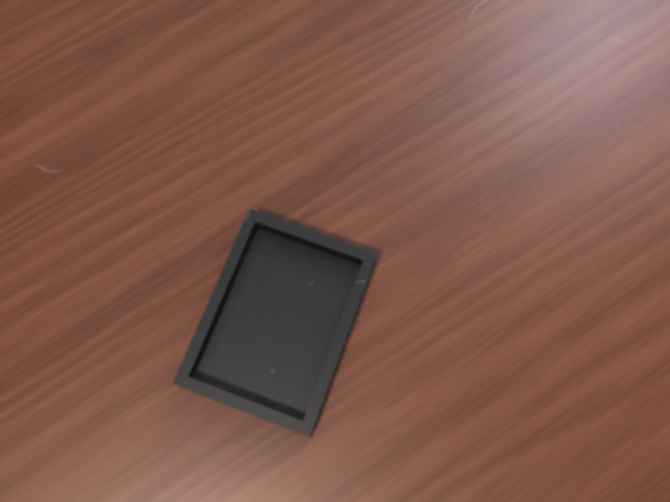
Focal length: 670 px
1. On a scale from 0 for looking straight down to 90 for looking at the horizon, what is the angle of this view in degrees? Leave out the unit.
17
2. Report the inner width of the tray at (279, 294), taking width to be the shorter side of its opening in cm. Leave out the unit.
4.4
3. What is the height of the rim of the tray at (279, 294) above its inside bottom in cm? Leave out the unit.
0.8
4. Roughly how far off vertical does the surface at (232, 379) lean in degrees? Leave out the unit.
90
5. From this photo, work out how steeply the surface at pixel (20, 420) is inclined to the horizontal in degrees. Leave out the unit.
0
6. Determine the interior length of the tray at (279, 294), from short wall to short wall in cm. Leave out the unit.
6.3
